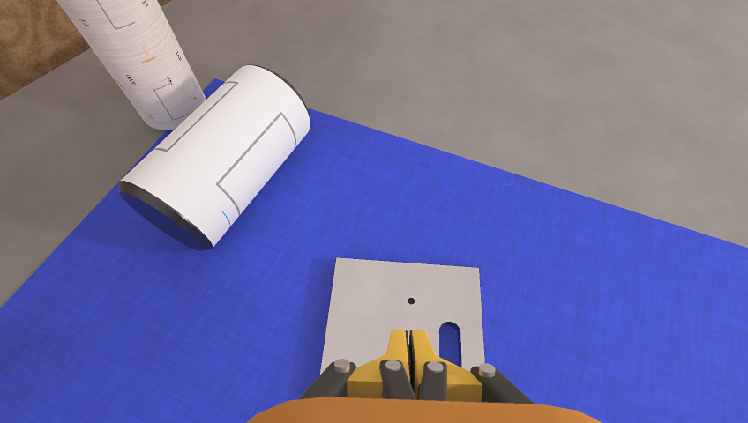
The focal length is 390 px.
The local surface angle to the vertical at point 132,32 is 0°.
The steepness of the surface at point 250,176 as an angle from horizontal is 78°.
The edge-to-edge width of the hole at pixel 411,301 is 4 mm.
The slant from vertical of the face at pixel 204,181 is 48°.
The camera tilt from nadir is 31°.
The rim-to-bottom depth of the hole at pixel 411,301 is 8 mm.
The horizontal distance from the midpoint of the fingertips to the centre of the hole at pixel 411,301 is 47 mm.
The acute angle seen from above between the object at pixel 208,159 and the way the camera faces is 29°.
